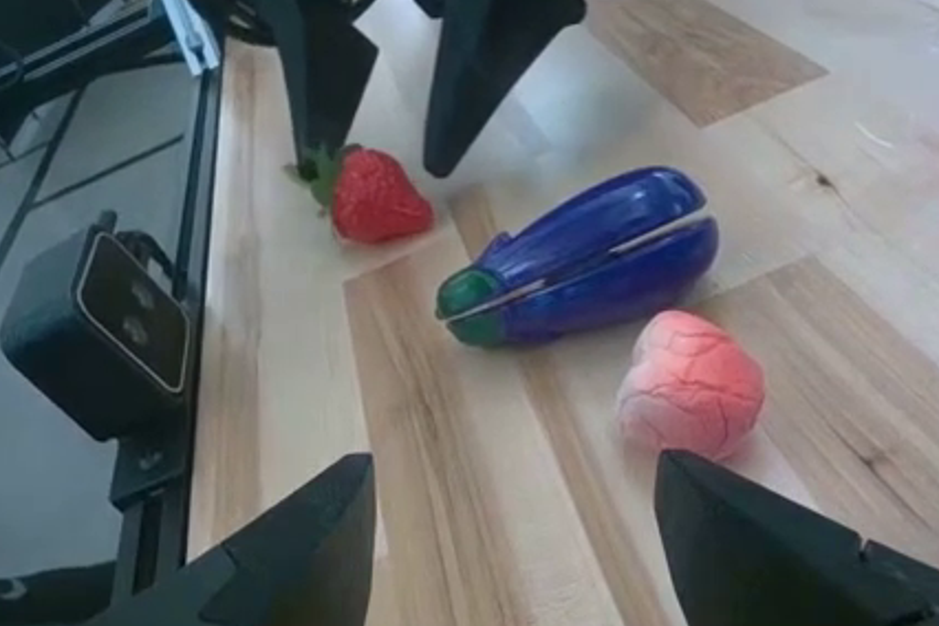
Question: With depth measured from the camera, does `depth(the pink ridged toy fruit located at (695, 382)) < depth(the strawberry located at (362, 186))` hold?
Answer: yes

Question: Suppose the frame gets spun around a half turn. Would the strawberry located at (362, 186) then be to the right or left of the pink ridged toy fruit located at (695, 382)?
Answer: right

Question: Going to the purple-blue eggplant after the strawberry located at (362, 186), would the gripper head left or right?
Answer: right

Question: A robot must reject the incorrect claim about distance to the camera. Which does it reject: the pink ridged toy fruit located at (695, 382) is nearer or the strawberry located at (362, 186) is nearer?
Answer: the strawberry is nearer

